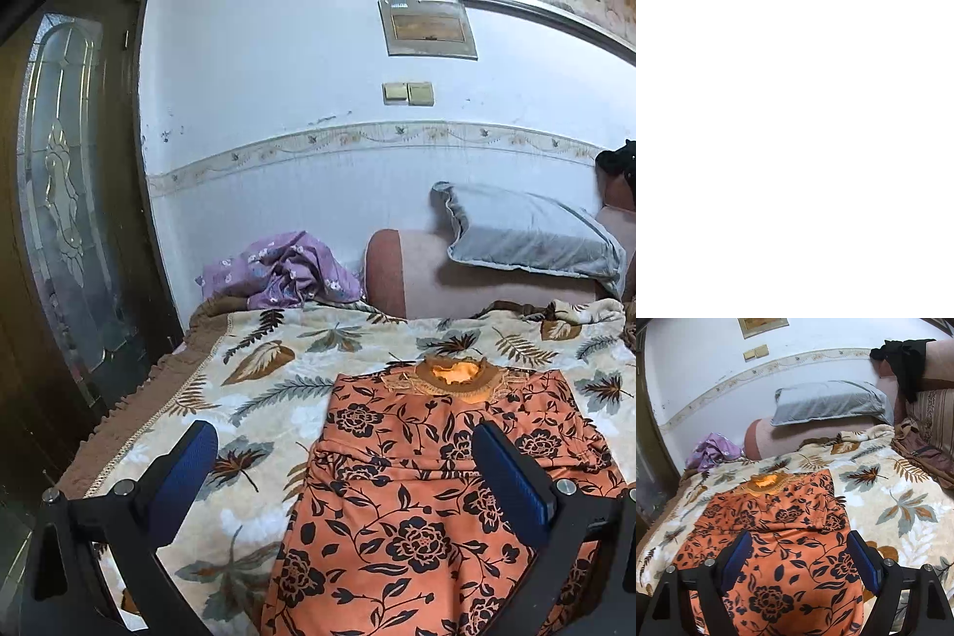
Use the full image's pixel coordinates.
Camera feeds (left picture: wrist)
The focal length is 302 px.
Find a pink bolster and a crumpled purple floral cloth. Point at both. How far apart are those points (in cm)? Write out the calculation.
Pink bolster: at (441, 289), depth ≈ 75.5 cm
Crumpled purple floral cloth: at (285, 274), depth ≈ 77.4 cm
Gap across the image ≈ 41.4 cm
Depth gap = 77.4 − 75.5 = 1.9 cm
Straight-line distance = √(gap across the image² + depth gap²) = √(41.4² + 1.9²) = 41.4 cm
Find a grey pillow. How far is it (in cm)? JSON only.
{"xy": [530, 235], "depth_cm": 62.0}
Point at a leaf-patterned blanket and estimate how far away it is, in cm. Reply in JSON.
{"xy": [265, 362], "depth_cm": 62.0}
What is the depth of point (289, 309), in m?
0.79
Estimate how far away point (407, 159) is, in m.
0.87
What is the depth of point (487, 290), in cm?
72.6
